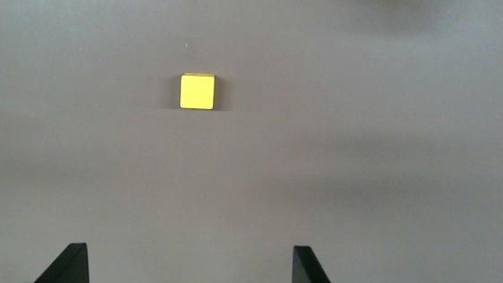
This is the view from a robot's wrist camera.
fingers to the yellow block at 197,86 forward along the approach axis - 377 millimeters
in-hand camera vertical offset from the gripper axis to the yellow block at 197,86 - Up 80 millimeters
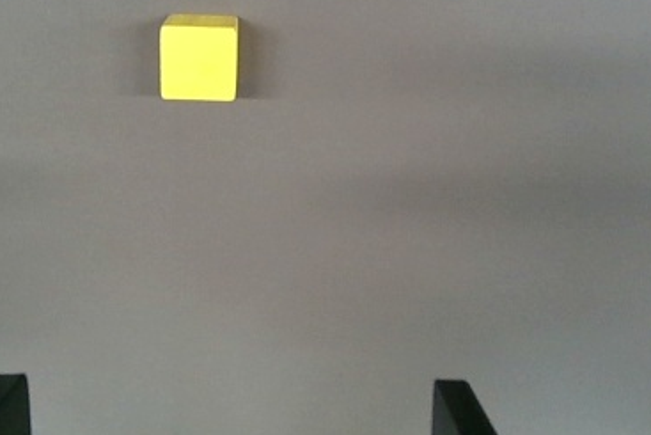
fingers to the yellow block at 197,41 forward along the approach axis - 296 millimeters
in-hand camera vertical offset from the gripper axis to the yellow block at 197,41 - Up 94 millimeters
